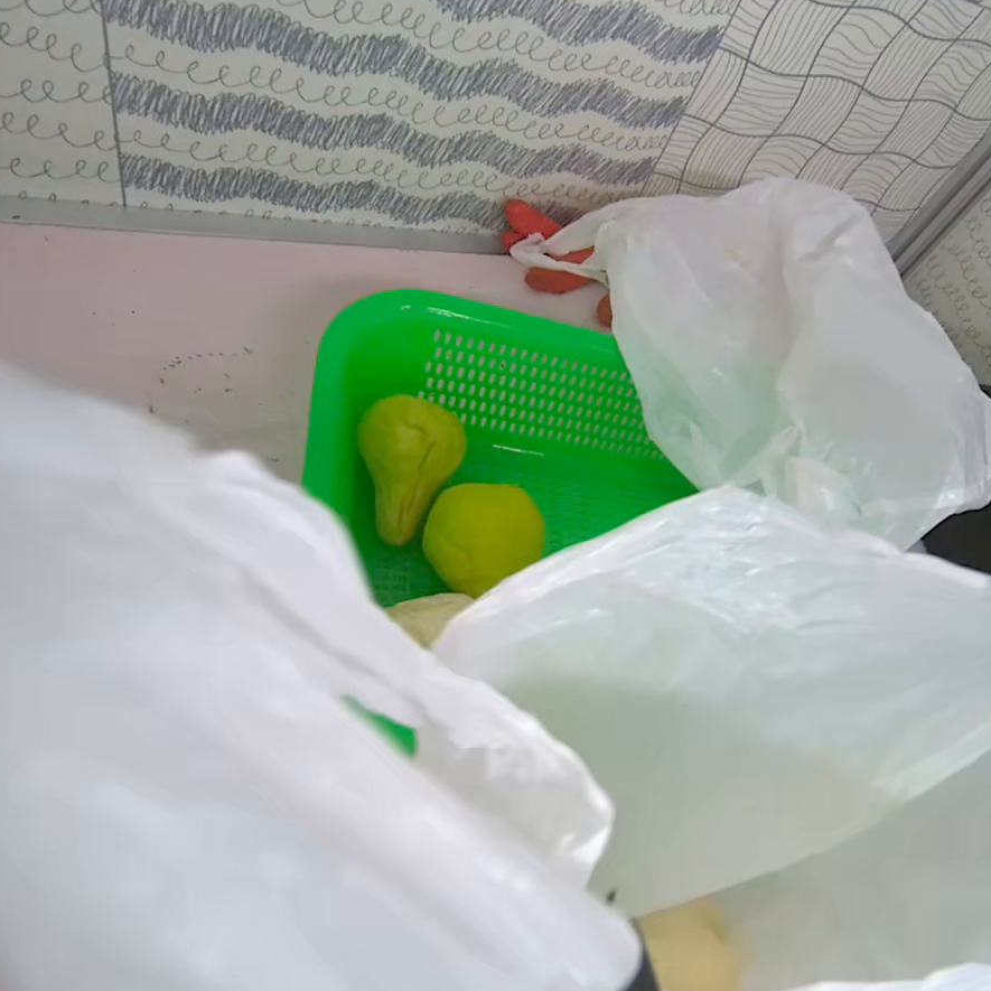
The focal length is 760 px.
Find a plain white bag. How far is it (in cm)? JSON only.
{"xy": [814, 398], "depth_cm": 50.9}
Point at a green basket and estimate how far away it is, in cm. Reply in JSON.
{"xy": [531, 379], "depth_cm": 51.5}
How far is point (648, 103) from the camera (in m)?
0.611
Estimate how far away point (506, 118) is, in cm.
57.9
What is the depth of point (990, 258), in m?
0.841
